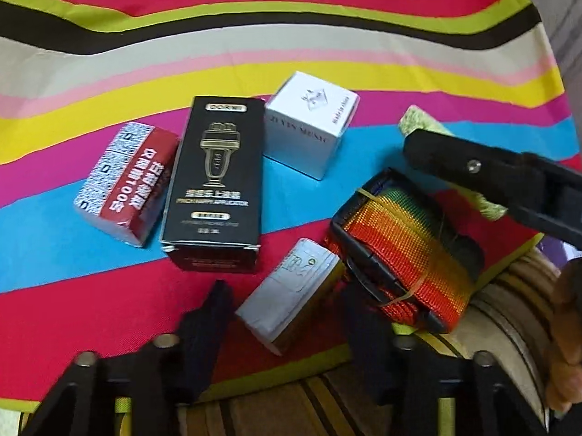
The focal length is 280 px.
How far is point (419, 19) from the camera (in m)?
0.359
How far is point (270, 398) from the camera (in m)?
0.103
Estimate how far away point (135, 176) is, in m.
0.120
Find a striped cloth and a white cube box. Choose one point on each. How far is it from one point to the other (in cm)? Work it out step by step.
Striped cloth: pixel (91, 31), depth ≈ 21.1 cm
White cube box: pixel (310, 112), depth ≈ 13.7 cm
Offset across the image ≈ 27.4 cm
Depth offset = 21.1 - 13.7 = 7.4 cm
Straight-line distance = √(offset across the image² + depth offset²) = √(27.4² + 7.4²) = 28.4 cm
